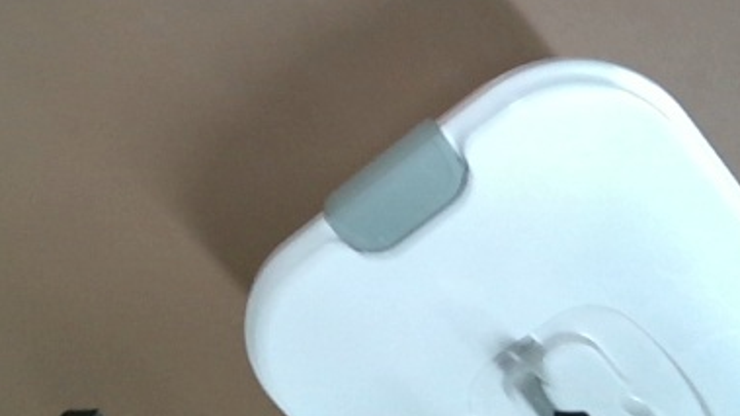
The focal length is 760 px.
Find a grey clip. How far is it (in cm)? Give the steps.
Position in the image: (397, 188)
Edges: (339, 237), (456, 149)
Span in pixels = √((456 - 339)² + (237 - 149)²) = 146 px
Actual span ≈ 6.6 cm
Distance from the camera = focal length · actual span / span in pixels = 760 · 6.6 / 146 = 34.4 cm
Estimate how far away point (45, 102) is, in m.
0.47
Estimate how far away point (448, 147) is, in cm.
33.3
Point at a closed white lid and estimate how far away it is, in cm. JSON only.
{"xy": [604, 284], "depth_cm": 35.3}
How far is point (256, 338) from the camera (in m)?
0.37
